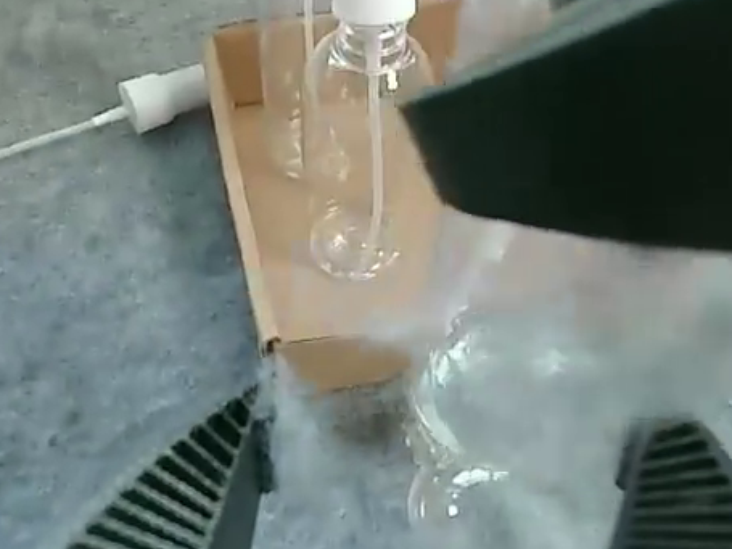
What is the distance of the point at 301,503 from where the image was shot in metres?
0.232

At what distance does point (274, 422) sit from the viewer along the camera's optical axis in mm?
125

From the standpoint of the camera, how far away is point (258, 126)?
0.339 metres

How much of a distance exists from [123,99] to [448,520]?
229 mm

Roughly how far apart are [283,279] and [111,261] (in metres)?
0.068

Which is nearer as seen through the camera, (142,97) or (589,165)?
(589,165)

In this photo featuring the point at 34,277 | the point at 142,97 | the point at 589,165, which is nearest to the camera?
the point at 589,165

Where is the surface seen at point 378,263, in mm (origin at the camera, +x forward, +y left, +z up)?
(294, -5, 5)

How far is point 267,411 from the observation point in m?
0.124

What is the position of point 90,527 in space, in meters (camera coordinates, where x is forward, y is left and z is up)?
(0.090, 0.035, -0.032)

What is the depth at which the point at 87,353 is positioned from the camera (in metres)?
0.258

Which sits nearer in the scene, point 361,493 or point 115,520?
point 115,520

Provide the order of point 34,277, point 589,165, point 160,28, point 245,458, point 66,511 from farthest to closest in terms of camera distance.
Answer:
1. point 160,28
2. point 34,277
3. point 66,511
4. point 245,458
5. point 589,165

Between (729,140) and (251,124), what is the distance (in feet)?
0.972

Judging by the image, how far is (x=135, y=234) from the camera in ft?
0.950

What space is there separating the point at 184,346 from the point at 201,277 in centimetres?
3.1

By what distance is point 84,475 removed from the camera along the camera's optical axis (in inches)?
9.12

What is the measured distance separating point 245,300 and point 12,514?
10.6 centimetres

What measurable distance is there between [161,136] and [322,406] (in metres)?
0.149

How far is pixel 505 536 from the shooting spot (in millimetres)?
228

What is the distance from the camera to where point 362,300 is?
0.283m

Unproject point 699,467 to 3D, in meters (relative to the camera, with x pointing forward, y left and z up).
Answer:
(0.098, -0.043, -0.025)

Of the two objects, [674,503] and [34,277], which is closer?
[674,503]
